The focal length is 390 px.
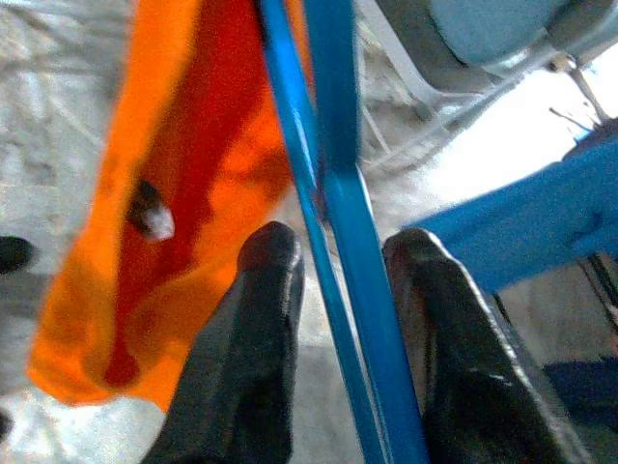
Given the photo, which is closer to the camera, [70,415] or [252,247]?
[252,247]

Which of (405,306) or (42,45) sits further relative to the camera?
(42,45)

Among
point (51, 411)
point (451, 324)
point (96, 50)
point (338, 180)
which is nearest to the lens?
point (451, 324)

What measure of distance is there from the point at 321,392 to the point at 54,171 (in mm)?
746

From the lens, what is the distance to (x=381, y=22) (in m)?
0.910

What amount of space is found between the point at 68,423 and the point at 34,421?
0.049m

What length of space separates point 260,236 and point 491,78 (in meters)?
1.153

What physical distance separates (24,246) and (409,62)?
871mm

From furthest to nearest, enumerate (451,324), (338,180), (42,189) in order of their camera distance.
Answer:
1. (42,189)
2. (338,180)
3. (451,324)

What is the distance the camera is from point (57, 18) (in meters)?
0.948

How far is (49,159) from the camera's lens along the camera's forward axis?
2.675ft

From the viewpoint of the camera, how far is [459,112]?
1.013 meters

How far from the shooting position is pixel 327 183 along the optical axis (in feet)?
0.280

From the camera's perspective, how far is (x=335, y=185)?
0.278 ft

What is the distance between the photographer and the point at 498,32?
923 mm

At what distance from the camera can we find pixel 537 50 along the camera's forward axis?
981 millimetres

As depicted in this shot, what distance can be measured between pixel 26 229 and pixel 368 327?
34.09 inches

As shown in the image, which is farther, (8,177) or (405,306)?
(8,177)

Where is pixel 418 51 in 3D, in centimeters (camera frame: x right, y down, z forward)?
(25.6, -41.3, 91.0)

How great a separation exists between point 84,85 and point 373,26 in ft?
2.287

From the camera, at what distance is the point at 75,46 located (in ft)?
3.089

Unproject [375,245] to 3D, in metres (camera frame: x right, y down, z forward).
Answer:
(0.014, 0.004, 0.083)

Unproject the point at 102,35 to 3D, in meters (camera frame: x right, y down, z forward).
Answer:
(-0.525, -0.491, 0.989)
